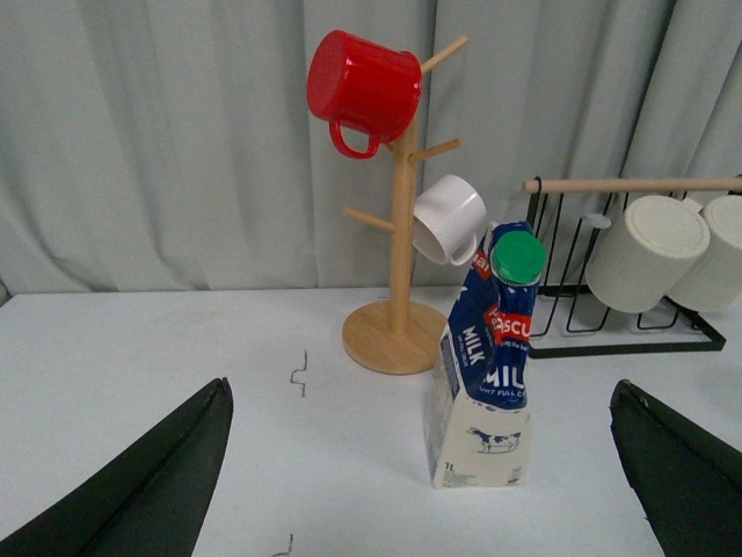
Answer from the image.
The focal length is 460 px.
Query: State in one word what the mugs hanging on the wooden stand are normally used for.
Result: Drinking
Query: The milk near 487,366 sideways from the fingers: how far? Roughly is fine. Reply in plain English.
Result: It's 65 millimeters to the right.
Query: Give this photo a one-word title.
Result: Kitchenware
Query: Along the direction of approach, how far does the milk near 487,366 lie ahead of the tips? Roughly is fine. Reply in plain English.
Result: Something like 149 millimeters.
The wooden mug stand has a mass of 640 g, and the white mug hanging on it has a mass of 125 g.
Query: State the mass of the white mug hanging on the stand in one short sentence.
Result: The white mug has a mass of 125 g.
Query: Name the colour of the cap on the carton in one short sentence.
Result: The carton's cap is green.
